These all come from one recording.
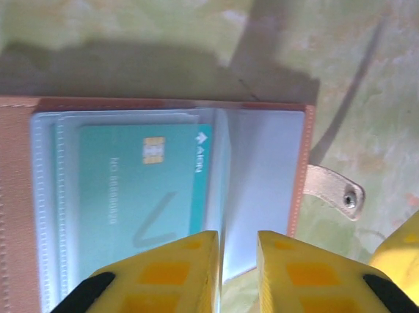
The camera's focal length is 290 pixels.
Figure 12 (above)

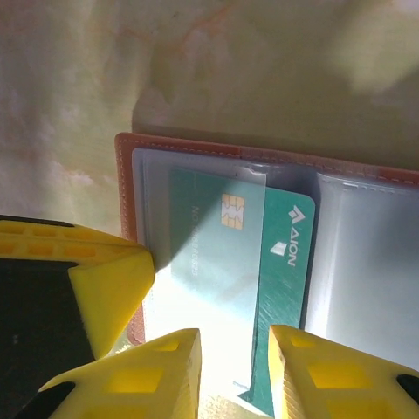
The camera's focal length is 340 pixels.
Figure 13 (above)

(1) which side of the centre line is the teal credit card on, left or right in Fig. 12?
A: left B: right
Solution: A
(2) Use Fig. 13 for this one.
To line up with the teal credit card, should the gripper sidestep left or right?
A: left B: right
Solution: B
